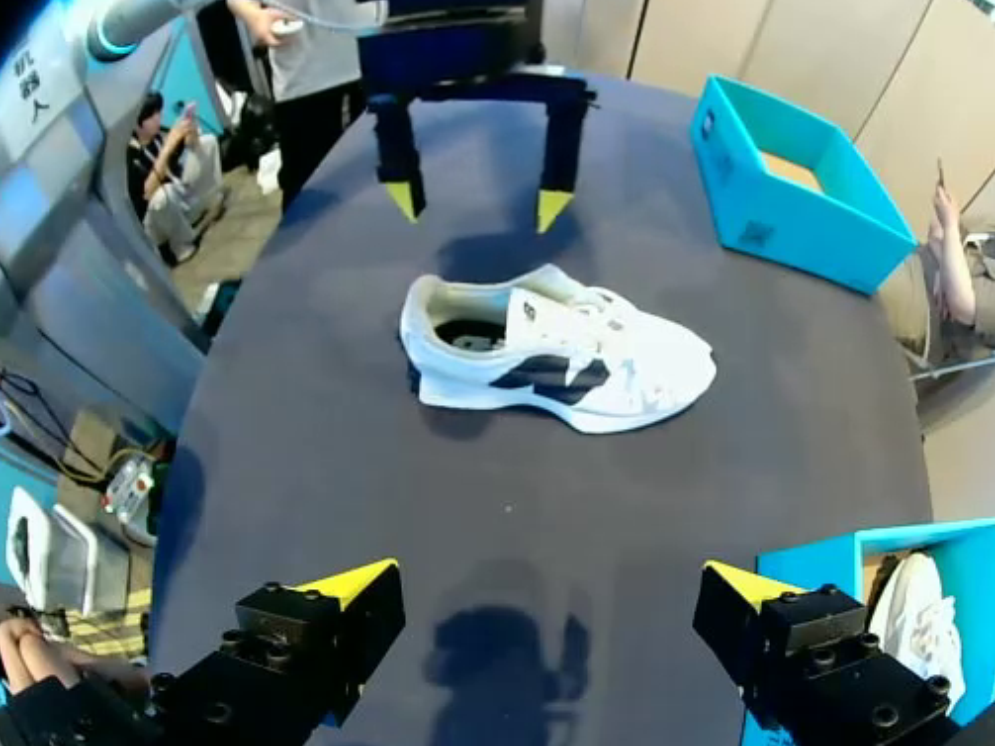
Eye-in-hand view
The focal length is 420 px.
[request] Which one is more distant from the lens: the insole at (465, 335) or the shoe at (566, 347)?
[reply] The insole
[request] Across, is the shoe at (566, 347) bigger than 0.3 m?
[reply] Nope
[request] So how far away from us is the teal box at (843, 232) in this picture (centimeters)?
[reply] 43.1 cm
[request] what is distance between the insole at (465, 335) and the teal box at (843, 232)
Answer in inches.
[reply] 20.4 in
